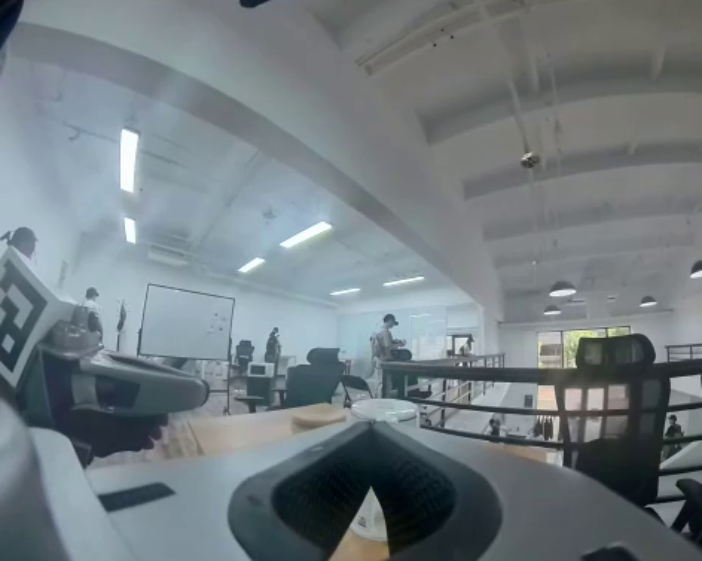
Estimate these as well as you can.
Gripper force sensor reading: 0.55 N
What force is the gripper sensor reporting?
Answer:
0.55 N
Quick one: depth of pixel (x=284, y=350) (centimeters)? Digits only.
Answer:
631
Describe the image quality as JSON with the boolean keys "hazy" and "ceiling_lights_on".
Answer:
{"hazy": true, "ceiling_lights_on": true}
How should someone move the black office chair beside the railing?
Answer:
Hold its backrest and roll it slowly.
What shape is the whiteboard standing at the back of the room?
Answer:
The whiteboard is rectangular.
